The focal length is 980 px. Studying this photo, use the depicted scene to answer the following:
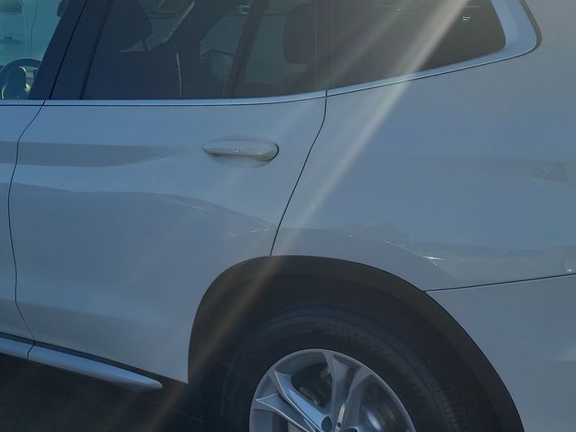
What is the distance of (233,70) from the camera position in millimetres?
2829

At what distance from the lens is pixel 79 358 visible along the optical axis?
3165mm

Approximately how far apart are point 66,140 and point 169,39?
0.45 meters

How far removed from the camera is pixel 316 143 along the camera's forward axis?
2.53m

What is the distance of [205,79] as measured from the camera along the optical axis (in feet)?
9.48

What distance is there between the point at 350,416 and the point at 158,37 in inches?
52.5

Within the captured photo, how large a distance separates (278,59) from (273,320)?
73 cm

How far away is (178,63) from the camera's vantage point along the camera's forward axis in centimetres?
299

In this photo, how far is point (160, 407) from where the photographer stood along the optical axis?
9.96 ft

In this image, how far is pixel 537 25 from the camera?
2.30 meters

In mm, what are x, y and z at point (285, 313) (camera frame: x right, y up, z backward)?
(-7, -262, -2619)

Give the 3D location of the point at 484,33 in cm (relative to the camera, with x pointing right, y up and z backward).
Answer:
(48, 44, -238)

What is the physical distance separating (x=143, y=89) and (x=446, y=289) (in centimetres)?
122

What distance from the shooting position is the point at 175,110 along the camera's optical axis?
2859 mm

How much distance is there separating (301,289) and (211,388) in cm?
50

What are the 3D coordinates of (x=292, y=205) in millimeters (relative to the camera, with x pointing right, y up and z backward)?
(10, 27, -2533)

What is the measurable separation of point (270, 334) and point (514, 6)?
1.05 m

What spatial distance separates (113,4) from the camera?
3203 mm
